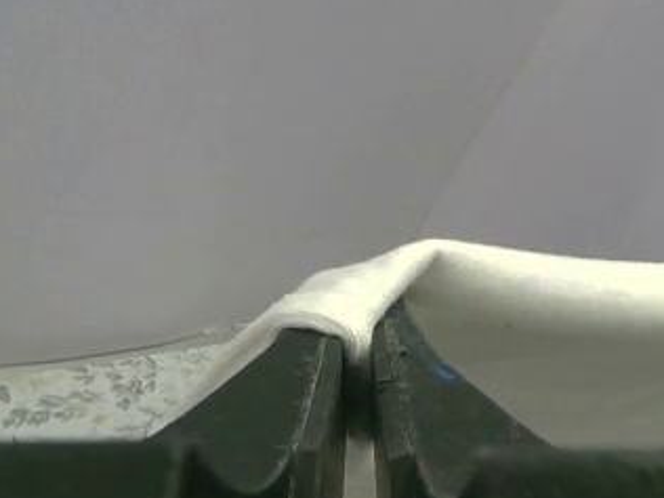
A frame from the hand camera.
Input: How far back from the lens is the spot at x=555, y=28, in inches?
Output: About 38.5 in.
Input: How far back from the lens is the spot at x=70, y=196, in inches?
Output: About 30.8 in.
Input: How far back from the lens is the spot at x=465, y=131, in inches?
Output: About 41.8 in.
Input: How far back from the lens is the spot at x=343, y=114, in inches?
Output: About 36.0 in.
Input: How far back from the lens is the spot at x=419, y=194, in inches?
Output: About 43.6 in.
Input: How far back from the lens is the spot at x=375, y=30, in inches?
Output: About 33.4 in.
